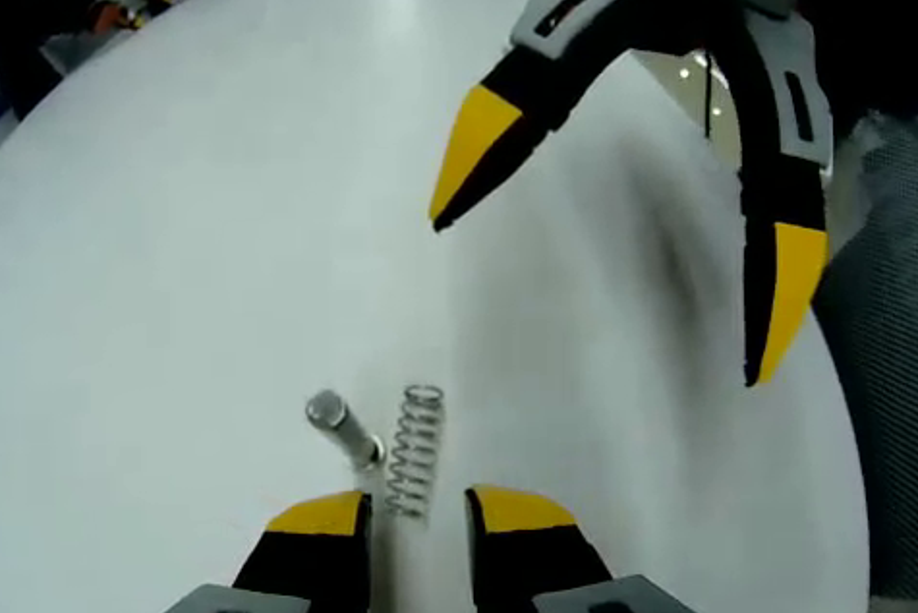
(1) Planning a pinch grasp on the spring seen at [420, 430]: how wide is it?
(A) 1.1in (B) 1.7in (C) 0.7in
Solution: C
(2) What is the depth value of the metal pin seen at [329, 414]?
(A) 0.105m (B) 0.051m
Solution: A
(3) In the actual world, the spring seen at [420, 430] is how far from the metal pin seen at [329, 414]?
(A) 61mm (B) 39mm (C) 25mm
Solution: A
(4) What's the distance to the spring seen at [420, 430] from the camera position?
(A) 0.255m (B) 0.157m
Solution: B
